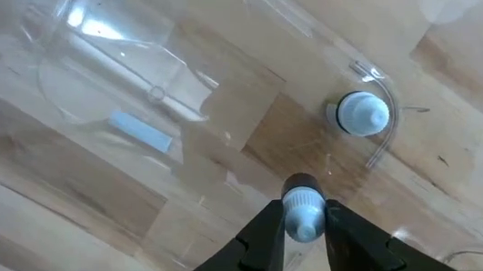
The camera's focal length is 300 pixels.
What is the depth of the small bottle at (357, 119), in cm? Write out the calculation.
Physical size ≈ 1.8 cm
Endpoints: (357, 92), (357, 135)
Apparent size = 135 − 92 = 43 px
Depth = focal length × physical size ÷ apparent size = 300 × 1.8 ÷ 43 = 12.6 cm
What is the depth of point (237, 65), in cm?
15.1
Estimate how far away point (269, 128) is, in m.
0.158
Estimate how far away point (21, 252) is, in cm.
16.7
